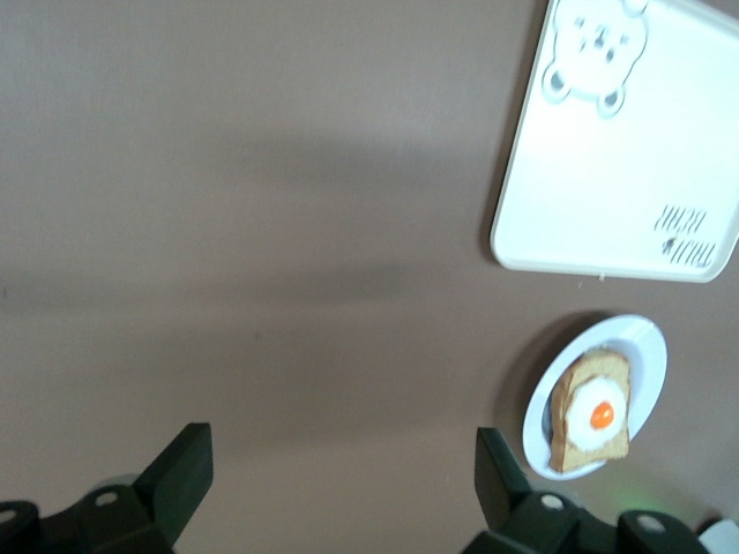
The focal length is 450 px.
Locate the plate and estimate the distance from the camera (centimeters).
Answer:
[651, 346], 53.0 centimeters

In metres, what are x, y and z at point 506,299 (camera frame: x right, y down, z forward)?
(0.137, 0.018, 0.461)

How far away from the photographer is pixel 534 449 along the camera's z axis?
1.675ft

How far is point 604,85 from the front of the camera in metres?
0.416

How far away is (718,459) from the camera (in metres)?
0.775

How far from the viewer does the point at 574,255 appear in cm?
47.4

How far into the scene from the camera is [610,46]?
15.90 inches

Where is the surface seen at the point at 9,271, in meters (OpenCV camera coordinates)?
(-0.236, -0.007, 0.288)

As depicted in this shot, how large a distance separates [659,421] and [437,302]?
47.1 centimetres

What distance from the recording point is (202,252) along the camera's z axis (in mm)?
330

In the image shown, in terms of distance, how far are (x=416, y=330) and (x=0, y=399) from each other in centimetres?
32.6

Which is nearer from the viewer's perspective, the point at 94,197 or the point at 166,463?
the point at 166,463

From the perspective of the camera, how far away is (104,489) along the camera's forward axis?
0.108 m

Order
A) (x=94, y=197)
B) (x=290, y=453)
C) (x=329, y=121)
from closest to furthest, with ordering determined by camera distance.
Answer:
(x=94, y=197), (x=329, y=121), (x=290, y=453)

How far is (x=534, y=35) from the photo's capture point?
0.374 meters

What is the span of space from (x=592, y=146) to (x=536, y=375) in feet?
0.842

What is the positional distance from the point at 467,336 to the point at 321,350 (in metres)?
0.154

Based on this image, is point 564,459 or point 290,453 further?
point 564,459
